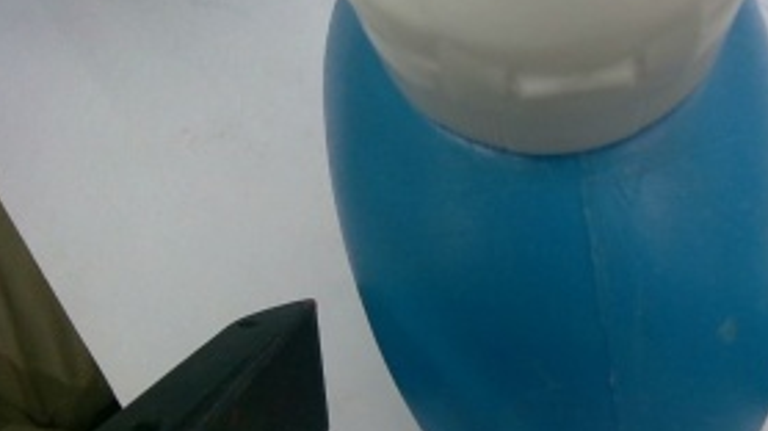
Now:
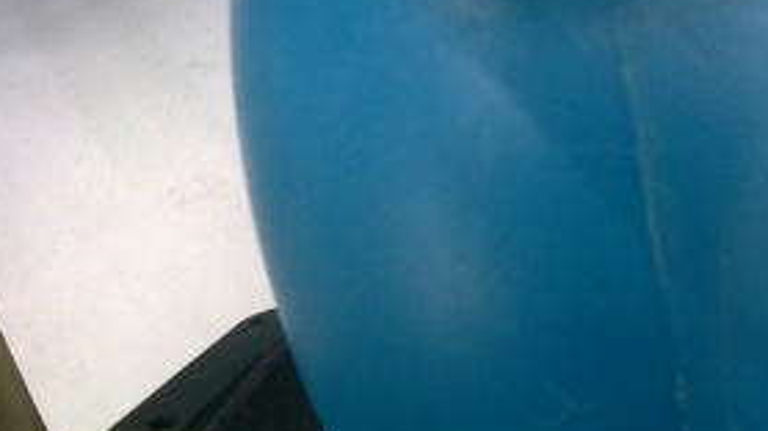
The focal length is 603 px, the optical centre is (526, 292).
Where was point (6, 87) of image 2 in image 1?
[9, 19]
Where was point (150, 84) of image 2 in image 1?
[154, 21]
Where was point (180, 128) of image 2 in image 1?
[188, 69]
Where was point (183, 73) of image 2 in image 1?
[186, 11]
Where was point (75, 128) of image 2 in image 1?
[84, 65]
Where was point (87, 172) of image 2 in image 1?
[100, 111]
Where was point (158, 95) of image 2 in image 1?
[163, 33]
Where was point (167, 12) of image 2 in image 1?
out of view
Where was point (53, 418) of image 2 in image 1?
[94, 343]
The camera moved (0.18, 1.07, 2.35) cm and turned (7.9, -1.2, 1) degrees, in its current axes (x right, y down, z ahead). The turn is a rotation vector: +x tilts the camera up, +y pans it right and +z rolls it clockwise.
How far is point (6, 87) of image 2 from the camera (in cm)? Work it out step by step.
Match in image 1: (9, 19)
Lens distortion: small
Corrected for the turn = (9, 19) rotated by (-7.9, 1.2, -1) degrees = (51, 126)
Shift in x = 51 - 6 = 45 px
Pixels from centre = 51 - 526 = -475 px
Depth = (focal length · move right - pixels from centre · move ahead) / shift = (603 · 0.18 - (-475) · 2.35) / 45 = (108.54 - (-1116.25)) / 45 = 1224.79 / 45 = 27.2 cm
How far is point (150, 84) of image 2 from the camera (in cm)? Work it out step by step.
Match in image 1: (154, 21)
Lens distortion: small
Corrected for the turn = (154, 21) rotated by (-7.9, 1.2, -1) degrees = (185, 124)
Shift in y = 124 - 84 = 40 px
Pixels from centre = 124 - 292 = -168 px
Depth = (focal length · move down - pixels from centre · move ahead) / shift = (603 · 1.07 - (-168) · 2.35) / 40 = (645.21 - (-394.8)) / 40 = 1040.01 / 40 = 26.0 cm
